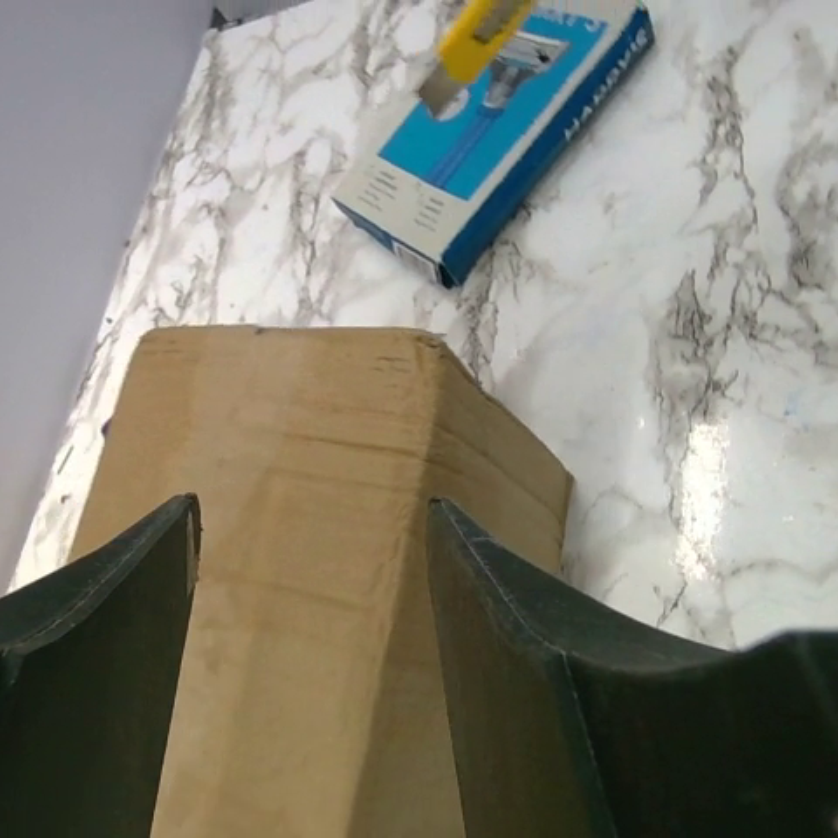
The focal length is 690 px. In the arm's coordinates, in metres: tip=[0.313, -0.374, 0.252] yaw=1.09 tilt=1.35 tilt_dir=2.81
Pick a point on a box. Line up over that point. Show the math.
Box: pixel (433, 187)
Where the gripper would land: (588, 636)
Gap right in the image ≈ -0.045 m
Gap up in the image ≈ 0.274 m
Image right, in the arm's axes = (cos(yaw), sin(yaw)) = (cos(1.09), sin(1.09)) = (0.462, 0.887)
Image up, in the arm's axes = (-sin(yaw), cos(yaw)) = (-0.887, 0.462)
Move = gap right × image right + gap up × image up = -0.045 × (0.462, 0.887) + 0.274 × (-0.887, 0.462) = (-0.264, 0.087) m
New position = tip + move = (0.313, -0.374) + (-0.264, 0.087) = (0.049, -0.287) m
Length of the move = √((-0.264)² + 0.087²) = 0.278 m
Lined up already (within 0.02 m)? 0.278 ≥ 0.02, so no
